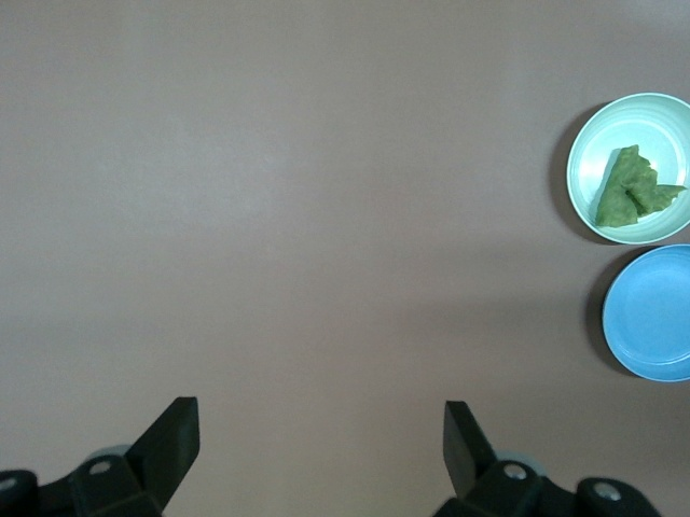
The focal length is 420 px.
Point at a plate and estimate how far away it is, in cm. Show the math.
Position in the image: (645, 317)
Endpoints: (646, 253), (646, 377)
Size in the image = 377 − 253 = 124 px
Actual size ≈ 18.0 cm
Distance from the camera = focal length × actual size / size in the image = 420 × 18.0 / 124 = 61.0 cm
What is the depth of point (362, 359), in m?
0.616
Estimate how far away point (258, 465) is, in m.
0.640
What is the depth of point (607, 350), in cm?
61.2
